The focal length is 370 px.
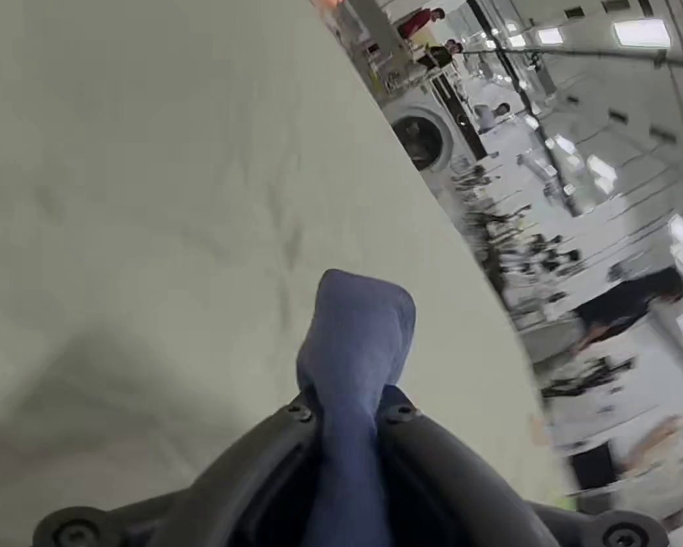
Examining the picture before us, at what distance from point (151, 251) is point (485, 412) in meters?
0.62

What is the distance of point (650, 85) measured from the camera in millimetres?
5234

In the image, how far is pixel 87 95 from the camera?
0.18m

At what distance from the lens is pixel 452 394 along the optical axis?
0.52 metres

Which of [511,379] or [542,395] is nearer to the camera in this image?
[511,379]

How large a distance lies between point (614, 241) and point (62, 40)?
27.339 feet

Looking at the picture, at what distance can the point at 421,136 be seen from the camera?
210.3 cm

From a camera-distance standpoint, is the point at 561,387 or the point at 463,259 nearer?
the point at 463,259

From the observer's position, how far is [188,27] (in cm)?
30.4

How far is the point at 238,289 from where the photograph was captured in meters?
0.26

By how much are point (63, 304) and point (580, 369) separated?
5.27m

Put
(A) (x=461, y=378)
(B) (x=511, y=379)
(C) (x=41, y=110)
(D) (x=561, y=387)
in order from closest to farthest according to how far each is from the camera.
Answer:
(C) (x=41, y=110), (A) (x=461, y=378), (B) (x=511, y=379), (D) (x=561, y=387)

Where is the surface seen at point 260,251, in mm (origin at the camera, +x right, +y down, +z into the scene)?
(-65, -17, 291)

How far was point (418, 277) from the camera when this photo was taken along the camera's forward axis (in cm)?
62.3

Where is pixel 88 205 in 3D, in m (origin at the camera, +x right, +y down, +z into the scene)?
(-0.140, -0.033, 0.172)

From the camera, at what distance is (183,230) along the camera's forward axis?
0.23 metres

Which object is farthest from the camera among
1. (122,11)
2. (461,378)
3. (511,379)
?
(511,379)

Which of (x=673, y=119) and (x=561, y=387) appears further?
(x=673, y=119)

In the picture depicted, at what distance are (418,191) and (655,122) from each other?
29.265 ft

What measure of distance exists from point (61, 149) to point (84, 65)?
75mm

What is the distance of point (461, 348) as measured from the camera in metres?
0.66

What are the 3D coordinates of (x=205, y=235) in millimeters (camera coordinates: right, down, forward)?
(-94, -25, 245)

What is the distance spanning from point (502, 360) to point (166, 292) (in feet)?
3.17
